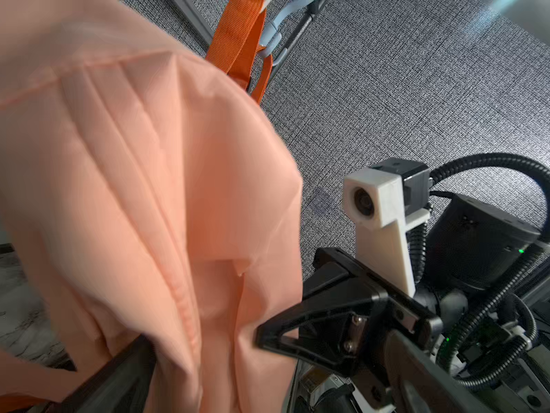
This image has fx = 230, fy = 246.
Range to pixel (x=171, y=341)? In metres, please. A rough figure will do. 0.08 metres
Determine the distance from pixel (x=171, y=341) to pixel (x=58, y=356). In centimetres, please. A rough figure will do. 34 centimetres
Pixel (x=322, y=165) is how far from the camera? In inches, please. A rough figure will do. 27 inches
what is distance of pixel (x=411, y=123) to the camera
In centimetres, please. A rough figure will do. 63 centimetres
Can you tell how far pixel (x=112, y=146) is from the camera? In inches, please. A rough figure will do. 2 inches
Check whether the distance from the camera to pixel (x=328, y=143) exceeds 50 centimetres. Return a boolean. True
